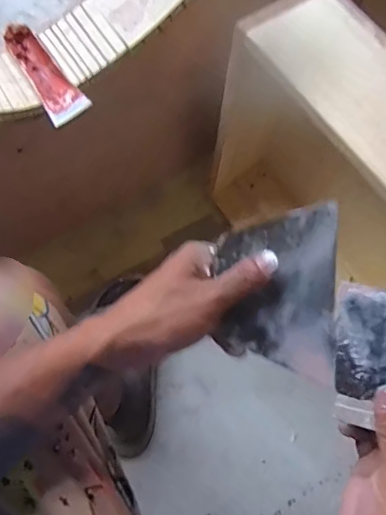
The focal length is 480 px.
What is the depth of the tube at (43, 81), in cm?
61.5
